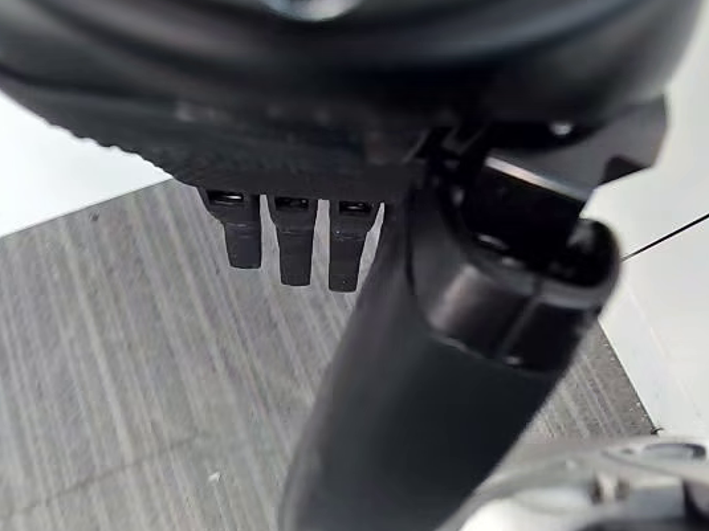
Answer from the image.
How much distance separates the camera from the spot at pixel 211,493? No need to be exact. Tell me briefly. It's 558 mm away.
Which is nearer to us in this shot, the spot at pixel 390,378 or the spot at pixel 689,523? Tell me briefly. The spot at pixel 390,378 is closer.
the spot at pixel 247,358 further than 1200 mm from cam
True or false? False.
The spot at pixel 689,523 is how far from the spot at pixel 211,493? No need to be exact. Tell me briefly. My estimate is 613 mm.
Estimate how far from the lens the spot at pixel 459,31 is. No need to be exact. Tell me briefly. 44 mm or so.
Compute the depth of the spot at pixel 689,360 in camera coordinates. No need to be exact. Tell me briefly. That's 511 mm.
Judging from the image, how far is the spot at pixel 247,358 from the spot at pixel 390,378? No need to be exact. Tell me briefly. Roughly 599 mm in a straight line.
